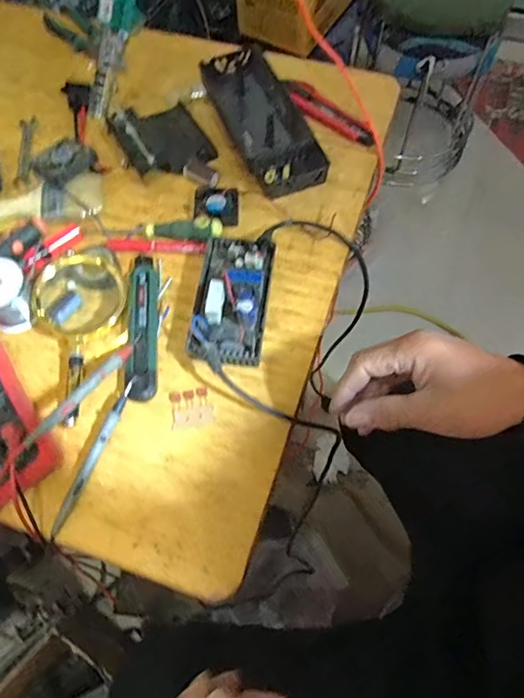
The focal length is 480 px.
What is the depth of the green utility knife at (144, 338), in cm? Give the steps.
Edge pixels: (144, 256), (139, 402)
Physical size parallel to the image plane ≈ 14.6 cm
Apparent size = √((144 − 139)² + (402 − 256)²) = 146 px
Depth = focal length × physical size / apparent size = 480 × 14.6 / 146 = 48.0 cm
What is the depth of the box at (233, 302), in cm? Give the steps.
Edge pixels: (240, 239), (223, 364)
Physical size parallel to the image plane ≈ 12.2 cm
Apparent size = √((240 − 223)² + (364 − 239)²) = 126 px
Depth = focal length × physical size / apparent size = 480 × 12.2 / 126 = 46.5 cm
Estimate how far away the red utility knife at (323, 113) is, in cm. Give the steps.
Edge pixels: (283, 80), (373, 145)
Physical size parallel to the image plane ≈ 13.8 cm
Apparent size = √((373 − 283)² + (145 − 80)²) = 111 px
Depth = focal length × physical size / apparent size = 480 × 13.8 / 111 = 59.7 cm
